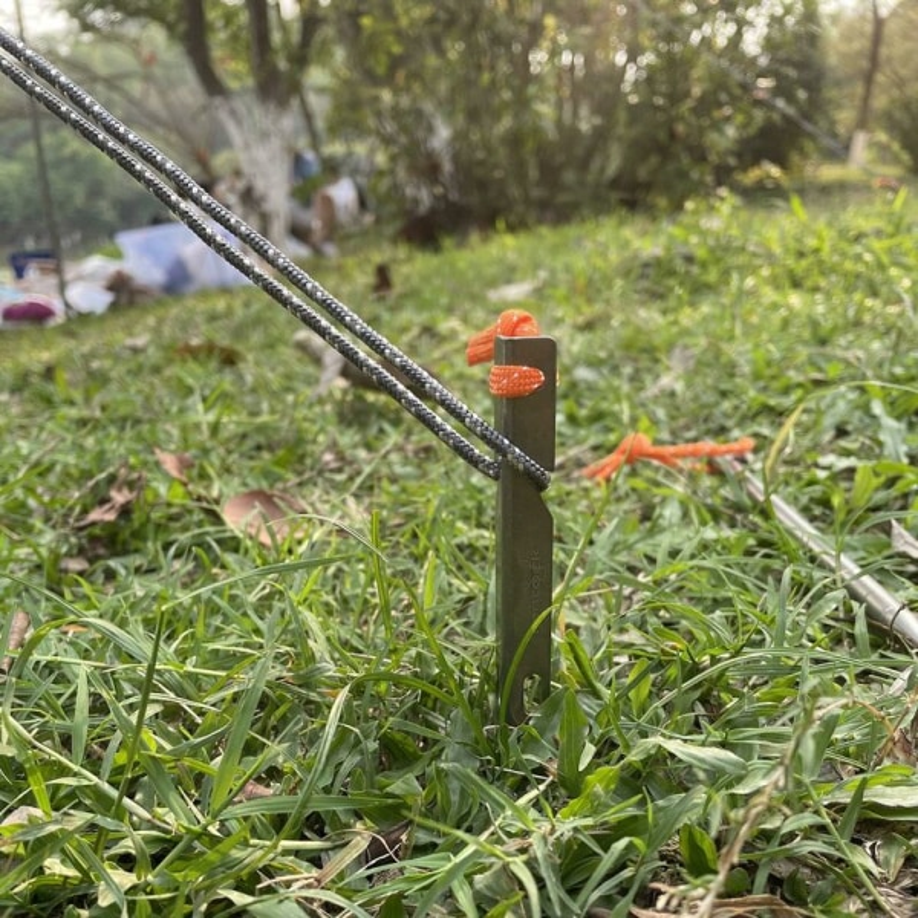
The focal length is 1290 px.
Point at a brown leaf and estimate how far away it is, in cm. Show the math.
Pixel: (262, 516)
Edges: (224, 508), (294, 525)
Span in the image = sqrt((294 - 224)^2 + (525 - 508)^2) = 72 px
Physical span: about 3.7 cm
Depth = focal length * physical span / span in the image = 1290 * 3.7 / 72 = 66.3 cm
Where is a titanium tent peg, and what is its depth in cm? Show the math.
Pixel: (525, 528)
Edges: (519, 721), (528, 338)
Span in the image = sqrt((528 - 519)^2 + (721 - 338)^2) = 383 px
Physical span: about 14.0 cm
Depth = focal length * physical span / span in the image = 1290 * 14.0 / 383 = 47.2 cm
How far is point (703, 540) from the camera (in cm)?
61.8
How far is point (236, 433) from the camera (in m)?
0.819
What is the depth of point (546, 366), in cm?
45.8
